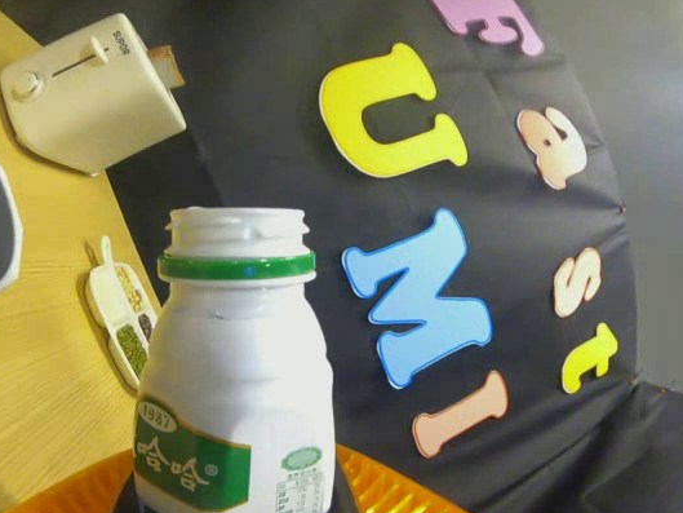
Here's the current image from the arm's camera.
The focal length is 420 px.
(1) How far are the surface at 544,136 and the surface at 495,131 from each other?
[A] 55cm
[B] 16cm
[C] 30cm
[D] 8cm
Solution: B
(2) So how far away from us is the surface at 438,91 in this picture?
[A] 41cm
[B] 86cm
[C] 20cm
[D] 179cm
Solution: B
(3) Can you estimate how far the surface at 372,269 is from the surface at 378,375?
[A] 13cm
[B] 50cm
[C] 25cm
Solution: C
(4) Less than 140cm from the camera: is that where the surface at 378,375 is?
[A] Yes
[B] No
Solution: A
(5) Estimate the distance from the camera to the surface at 372,269.
[A] 84cm
[B] 49cm
Solution: A
(6) At what distance from the camera does the surface at 147,203 appear?
[A] 74cm
[B] 51cm
Solution: A
(7) Compared with the surface at 544,136, is the surface at 231,473 closer to the camera?
[A] No
[B] Yes
Solution: B
(8) How much distance separates the camera from the surface at 495,131?
[A] 49cm
[B] 301cm
[C] 164cm
[D] 90cm
Solution: D
